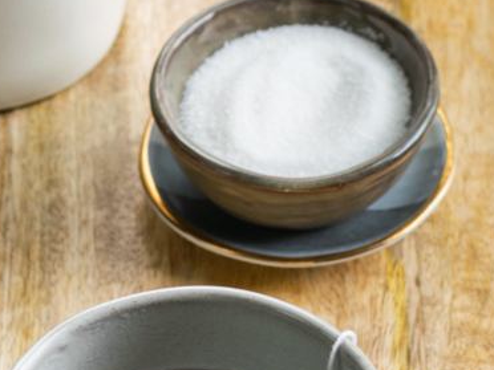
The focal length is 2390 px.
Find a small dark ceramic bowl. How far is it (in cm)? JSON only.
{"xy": [259, 186], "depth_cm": 63.9}
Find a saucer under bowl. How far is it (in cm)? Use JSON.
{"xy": [296, 239], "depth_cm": 66.2}
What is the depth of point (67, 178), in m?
0.698
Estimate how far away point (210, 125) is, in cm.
66.7
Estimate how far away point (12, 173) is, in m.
0.701
